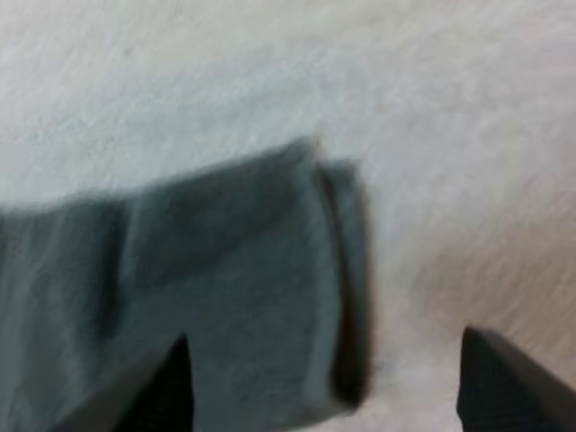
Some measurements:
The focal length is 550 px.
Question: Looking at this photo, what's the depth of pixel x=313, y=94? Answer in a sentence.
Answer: Relative to the camera, pixel x=313, y=94 sits at a depth of 0.289 metres.

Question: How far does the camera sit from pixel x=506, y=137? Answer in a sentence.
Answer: Measured from the camera, pixel x=506, y=137 is 0.255 metres away.

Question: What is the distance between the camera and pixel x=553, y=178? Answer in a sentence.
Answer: Pixel x=553, y=178 appears at a camera distance of 0.246 metres.

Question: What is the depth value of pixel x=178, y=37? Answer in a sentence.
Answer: Pixel x=178, y=37 sits 0.324 metres from the camera.

